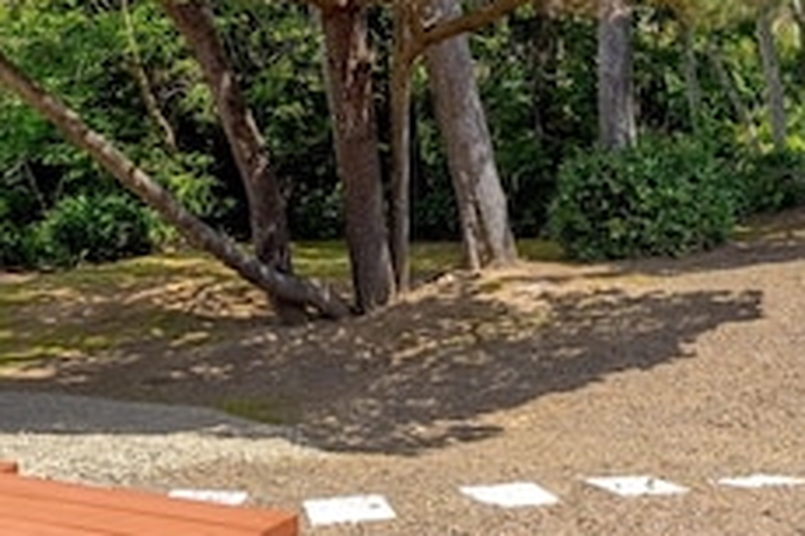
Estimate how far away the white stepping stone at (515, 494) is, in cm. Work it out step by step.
Edges: (466, 497), (552, 493)
Real size ≈ 28.1 cm
Apparent size = sqrt((552 - 466)^2 + (497 - 493)^2) = 86 px
Focal length ≈ 1170 px
Depth = focal length * real size / apparent size = 1170 * 28.1 / 86 = 382.3 cm
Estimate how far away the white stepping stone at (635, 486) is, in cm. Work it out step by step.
Edges: (590, 485), (684, 486)
Real size ≈ 31.4 cm
Apparent size = sqrt((684 - 590)^2 + (486 - 485)^2) = 94 px
Depth = focal length * real size / apparent size = 1170 * 31.4 / 94 = 390.8 cm
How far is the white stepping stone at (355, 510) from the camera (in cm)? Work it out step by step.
Edges: (303, 516), (393, 507)
Real size ≈ 28.0 cm
Apparent size = sqrt((393 - 303)^2 + (516 - 507)^2) = 90 px
Depth = focal length * real size / apparent size = 1170 * 28.0 / 90 = 364.0 cm
